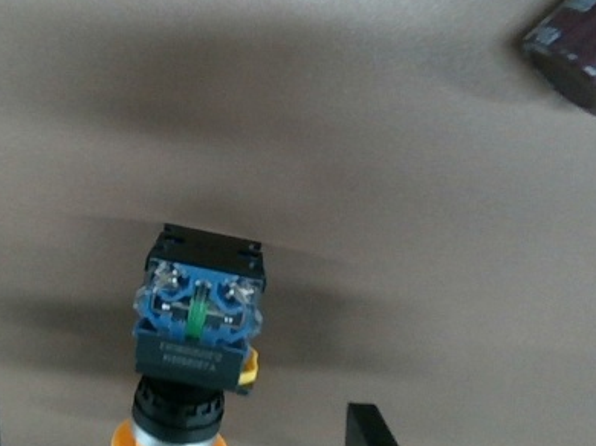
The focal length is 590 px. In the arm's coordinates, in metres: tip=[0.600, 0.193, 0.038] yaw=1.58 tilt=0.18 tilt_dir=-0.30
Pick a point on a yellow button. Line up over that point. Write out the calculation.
Yellow button: at (182, 428)
Going straight down, the gripper lands at: (182, 388)
Gap right in the picture: about 0.000 m
Gap up in the picture: about -0.013 m
Picture right, in the arm's axes = (cos(yaw), sin(yaw)) = (cos(1.58), sin(1.58)) = (-0.009, 1.000)
Picture up, in the arm's axes = (-sin(yaw), cos(yaw)) = (-1.000, -0.009)
Move = gap right * picture right + gap up * picture up = 0.000 * (-0.009, 1.000) + (-0.013) * (-1.000, -0.009) = (0.013, 0.000) m
Goal = tip + move = (0.600, 0.193) + (0.013, 0.000) = (0.613, 0.193) m
Length of the move = sqrt(0.013^2 + 0.000^2) = 0.013 m
Lined up before moving (within 0.02 m)? 0.013 < 0.02, so yes
